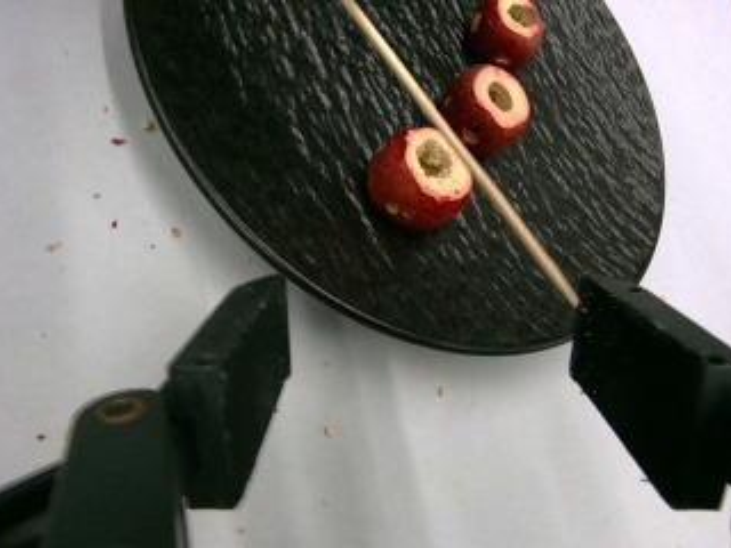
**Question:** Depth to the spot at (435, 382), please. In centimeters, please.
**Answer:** approximately 15.8cm

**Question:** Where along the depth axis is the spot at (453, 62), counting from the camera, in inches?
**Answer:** approximately 7.5in

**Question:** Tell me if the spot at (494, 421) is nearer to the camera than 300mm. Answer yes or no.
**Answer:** yes

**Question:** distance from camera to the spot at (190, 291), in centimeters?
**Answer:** approximately 13.5cm

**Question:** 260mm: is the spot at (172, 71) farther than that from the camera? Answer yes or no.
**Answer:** no

